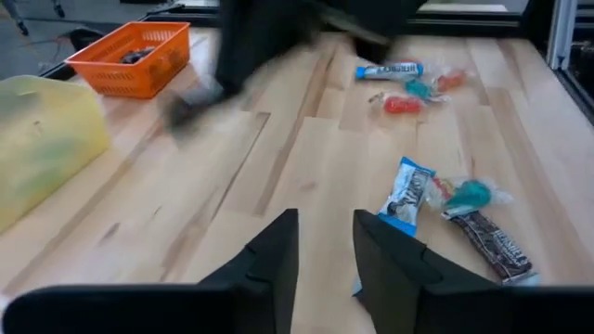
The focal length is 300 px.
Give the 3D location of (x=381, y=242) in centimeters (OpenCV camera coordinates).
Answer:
(2.1, 1.9, 7.8)

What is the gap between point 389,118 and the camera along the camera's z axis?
359 mm

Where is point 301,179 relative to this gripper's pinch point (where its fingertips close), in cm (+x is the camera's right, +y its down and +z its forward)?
(-0.9, -1.0, 18.6)

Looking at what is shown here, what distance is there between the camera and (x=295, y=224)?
3.57 inches

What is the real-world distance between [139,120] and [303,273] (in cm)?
30.0

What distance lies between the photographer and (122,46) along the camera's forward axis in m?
0.476

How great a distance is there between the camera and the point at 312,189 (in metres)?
0.285

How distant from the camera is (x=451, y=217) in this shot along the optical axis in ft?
0.804

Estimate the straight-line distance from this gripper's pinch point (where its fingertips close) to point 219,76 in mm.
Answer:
139

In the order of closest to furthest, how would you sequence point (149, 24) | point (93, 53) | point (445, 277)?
point (445, 277) → point (93, 53) → point (149, 24)

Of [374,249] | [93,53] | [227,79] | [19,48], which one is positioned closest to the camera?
[374,249]

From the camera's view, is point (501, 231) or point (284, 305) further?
point (501, 231)

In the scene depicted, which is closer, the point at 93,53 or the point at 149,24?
the point at 93,53

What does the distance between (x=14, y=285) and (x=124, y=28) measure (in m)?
0.414

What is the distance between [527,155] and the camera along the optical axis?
302 millimetres

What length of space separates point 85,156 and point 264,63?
0.802 feet

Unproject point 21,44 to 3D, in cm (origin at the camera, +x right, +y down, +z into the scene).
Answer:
(-282.6, -128.2, 303.4)

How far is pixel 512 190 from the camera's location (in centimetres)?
27.1

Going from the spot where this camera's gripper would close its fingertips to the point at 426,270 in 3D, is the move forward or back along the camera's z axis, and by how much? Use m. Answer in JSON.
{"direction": "back", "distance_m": 0.046}

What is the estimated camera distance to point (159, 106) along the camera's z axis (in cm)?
40.8

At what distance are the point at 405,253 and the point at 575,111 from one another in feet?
1.376

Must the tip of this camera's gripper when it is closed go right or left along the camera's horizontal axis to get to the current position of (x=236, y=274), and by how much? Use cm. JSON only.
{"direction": "left", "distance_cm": 2.3}

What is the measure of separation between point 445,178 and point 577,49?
1.427ft

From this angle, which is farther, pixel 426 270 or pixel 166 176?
pixel 166 176

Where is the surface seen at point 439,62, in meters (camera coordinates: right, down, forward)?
(0.214, -0.164, 0.456)

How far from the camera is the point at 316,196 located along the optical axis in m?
0.279

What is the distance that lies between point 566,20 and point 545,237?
376 mm
